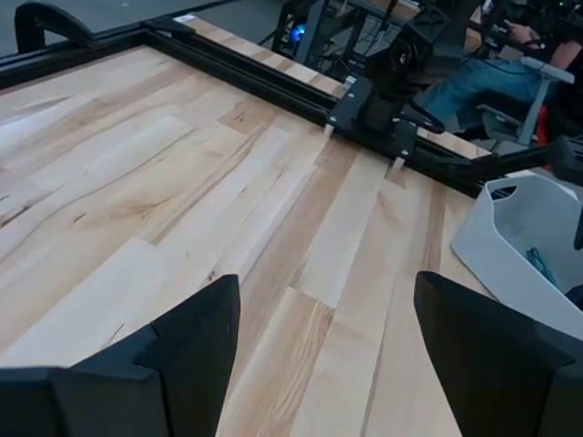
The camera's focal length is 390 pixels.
Query: Which lies at the greater depth: the point at (311, 389) or the point at (232, 317)?
A. the point at (232, 317)
B. the point at (311, 389)
Result: B
Query: For my depth test, please say which of the point at (15, 268) and the point at (530, 308) is the farther object.
A. the point at (15, 268)
B. the point at (530, 308)
Result: B
Query: Please determine how far apart the point at (380, 335) and the point at (311, 389) are.
A. 14.5 centimeters
B. 8.3 centimeters
Result: B
Query: Depth of the point at (117, 143) from the viewer?
A. 25.3 centimeters
B. 40.0 centimeters
C. 63.4 centimeters
Result: B
Query: quick check: the point at (435, 282) or the point at (380, 335) closer to cam?
A. the point at (380, 335)
B. the point at (435, 282)
Result: B
Query: How much distance lies between the point at (117, 143) and the point at (232, 317), point to point?
A. 22.5 centimeters
B. 36.2 centimeters
Result: B
